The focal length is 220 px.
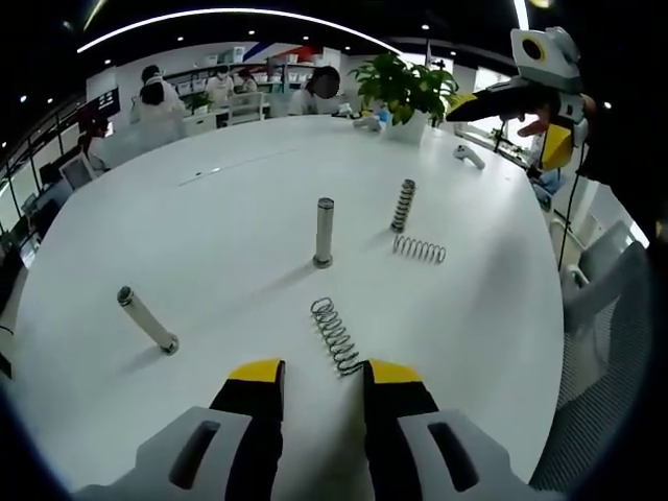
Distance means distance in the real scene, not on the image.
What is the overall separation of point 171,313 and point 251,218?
0.136 m

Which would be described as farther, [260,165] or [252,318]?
[260,165]

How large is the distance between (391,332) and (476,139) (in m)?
3.426

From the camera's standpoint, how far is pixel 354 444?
0.288ft

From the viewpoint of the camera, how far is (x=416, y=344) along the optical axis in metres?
0.136

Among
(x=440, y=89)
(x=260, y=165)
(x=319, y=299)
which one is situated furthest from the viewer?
(x=440, y=89)

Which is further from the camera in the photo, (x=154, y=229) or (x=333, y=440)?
(x=154, y=229)

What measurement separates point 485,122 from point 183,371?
5360mm

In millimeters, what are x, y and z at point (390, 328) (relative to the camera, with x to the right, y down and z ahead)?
(44, 47, 145)

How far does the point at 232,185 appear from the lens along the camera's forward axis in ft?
0.986

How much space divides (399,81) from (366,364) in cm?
73.5

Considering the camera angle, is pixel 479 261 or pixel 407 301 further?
pixel 479 261

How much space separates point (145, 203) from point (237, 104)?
9.019ft

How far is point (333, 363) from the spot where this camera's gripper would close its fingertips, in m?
0.010

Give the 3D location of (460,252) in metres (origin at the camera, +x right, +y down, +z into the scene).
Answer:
(0.149, -0.010, 0.216)

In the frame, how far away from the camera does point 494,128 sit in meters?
2.428

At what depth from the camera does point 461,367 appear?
0.120 meters

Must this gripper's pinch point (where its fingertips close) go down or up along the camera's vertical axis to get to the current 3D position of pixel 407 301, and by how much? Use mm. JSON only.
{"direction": "up", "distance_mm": 27}

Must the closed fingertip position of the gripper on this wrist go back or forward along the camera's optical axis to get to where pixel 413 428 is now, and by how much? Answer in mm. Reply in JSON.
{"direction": "back", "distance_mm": 63}

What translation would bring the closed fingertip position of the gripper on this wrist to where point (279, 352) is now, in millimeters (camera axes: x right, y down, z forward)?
(-34, -1, 12)

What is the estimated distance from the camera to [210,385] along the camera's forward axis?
0.104 m

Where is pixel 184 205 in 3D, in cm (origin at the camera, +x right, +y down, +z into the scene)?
(-20.1, -7.8, 25.6)

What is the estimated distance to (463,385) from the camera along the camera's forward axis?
11.0cm

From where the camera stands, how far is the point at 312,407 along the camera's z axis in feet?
0.340

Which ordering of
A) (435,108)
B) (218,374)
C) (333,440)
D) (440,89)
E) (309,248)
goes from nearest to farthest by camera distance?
1. (333,440)
2. (218,374)
3. (309,248)
4. (440,89)
5. (435,108)

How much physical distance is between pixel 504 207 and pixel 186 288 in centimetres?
54.5

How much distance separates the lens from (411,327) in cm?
14.6
